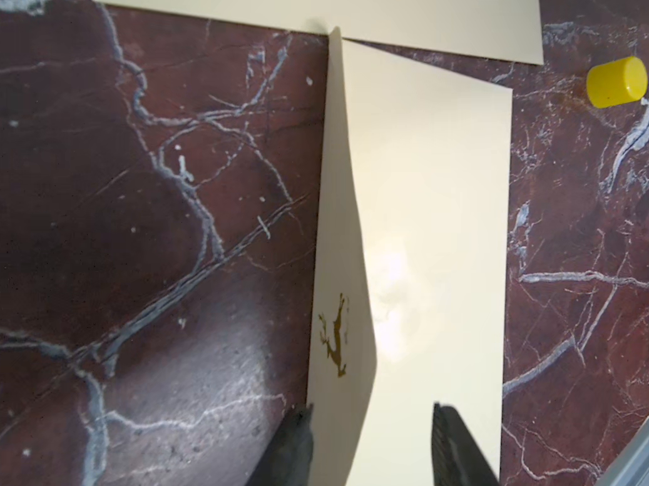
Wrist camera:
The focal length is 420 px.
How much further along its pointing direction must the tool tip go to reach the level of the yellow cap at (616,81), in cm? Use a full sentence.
Only counting the approach direction, the yellow cap at (616,81) is forward of the fingertip plane by 19.1 cm.
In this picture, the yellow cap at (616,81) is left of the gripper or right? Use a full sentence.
The yellow cap at (616,81) lies to the gripper's right.
